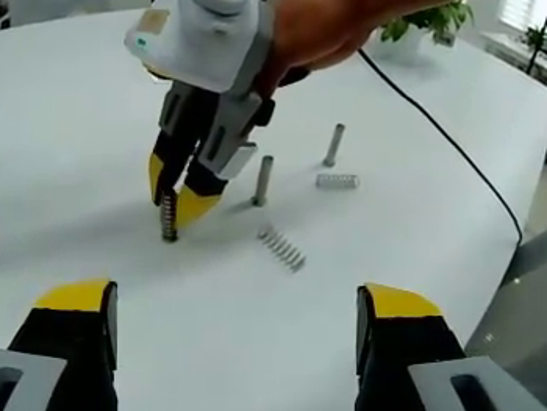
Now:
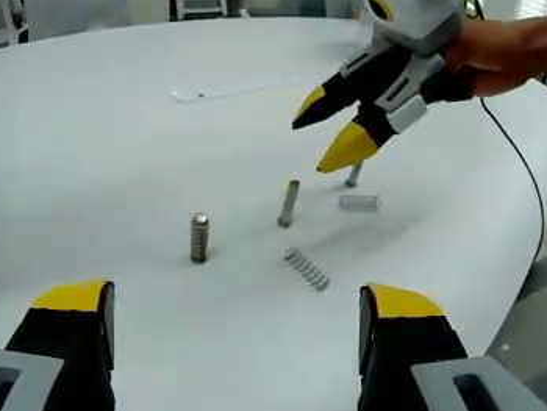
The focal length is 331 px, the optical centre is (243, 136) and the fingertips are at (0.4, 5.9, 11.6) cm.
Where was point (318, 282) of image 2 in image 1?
[293, 261]
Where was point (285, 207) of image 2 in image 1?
[259, 184]
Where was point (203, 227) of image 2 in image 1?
[174, 203]
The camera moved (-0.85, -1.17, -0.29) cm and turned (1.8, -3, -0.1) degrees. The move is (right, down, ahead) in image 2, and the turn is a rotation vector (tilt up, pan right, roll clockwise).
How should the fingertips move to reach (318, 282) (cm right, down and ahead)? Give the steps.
Same point in image 1: (293, 261)
Lens distortion: too large to triangulate
Depth ≈ 28.4 cm
Right of the camera ≈ 7.0 cm
Down from the camera ≈ 13.7 cm
From the fingertips = (right, down, depth) - fingertips = (7.0, 13.7, 28.4) - (0.4, 5.9, 11.6) = (6.6, 7.8, 16.8) cm
Would the fingertips close on that exact spot? no
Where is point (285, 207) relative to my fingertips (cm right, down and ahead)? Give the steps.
Same point in image 1: (259, 184)
Lens distortion: too large to triangulate
Depth ≈ 33.7 cm
Right of the camera = (x - centre x) * depth / focal length = (285 - 243) * 33.7 / 331 = 4.3 cm
Down from the camera = (y - centre y) * depth / focal length = (207 - 136) * 33.7 / 331 = 7.2 cm
From the fingertips = (right, down, depth) - fingertips = (4.3, 7.2, 33.7) - (0.4, 5.9, 11.6) = (3.9, 1.3, 22.1) cm
Would the fingertips close on that exact spot? no
